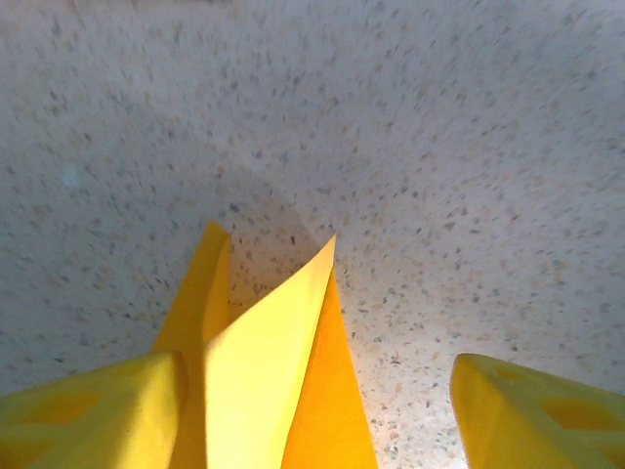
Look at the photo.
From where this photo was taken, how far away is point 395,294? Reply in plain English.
It's roughly 6.6 in from the lens.

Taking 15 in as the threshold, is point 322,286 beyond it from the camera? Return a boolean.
false

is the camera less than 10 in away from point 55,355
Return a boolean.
true

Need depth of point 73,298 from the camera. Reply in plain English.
6.2 in, roughly.

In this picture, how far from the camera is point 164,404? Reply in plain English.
It's roughly 3.3 in from the lens.

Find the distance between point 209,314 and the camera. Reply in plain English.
Depth: 6.0 in.

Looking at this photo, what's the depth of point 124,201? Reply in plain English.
The depth is 6.5 in.

